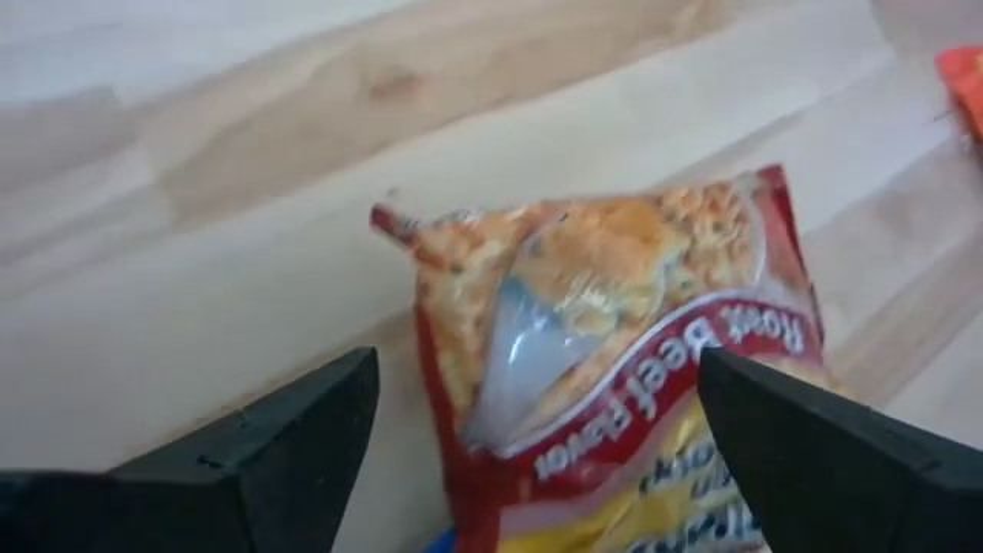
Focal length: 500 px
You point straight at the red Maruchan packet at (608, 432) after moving 1.2 centimeters to the right and 0.7 centimeters down.
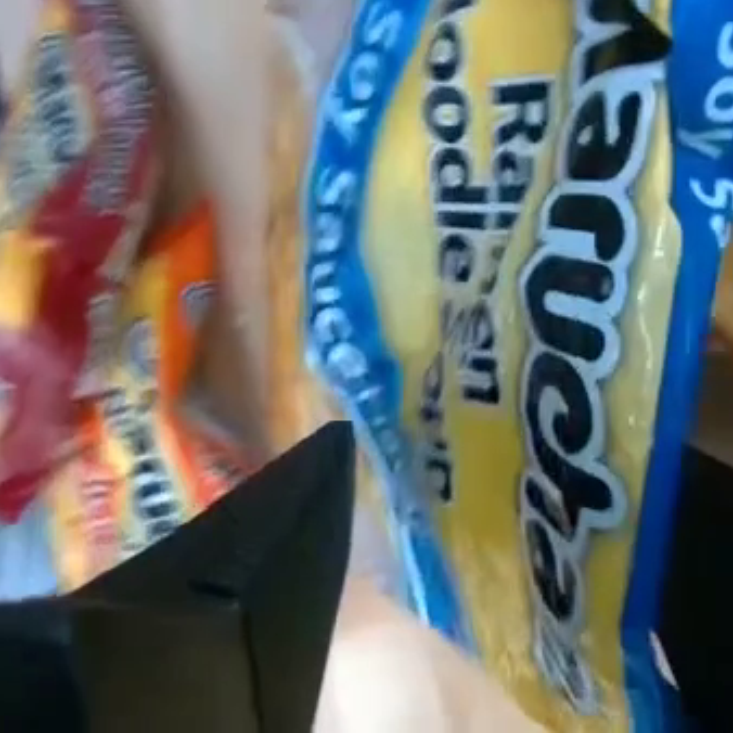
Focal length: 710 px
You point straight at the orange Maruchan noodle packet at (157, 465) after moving 8.0 centimeters to the left and 3.4 centimeters down.
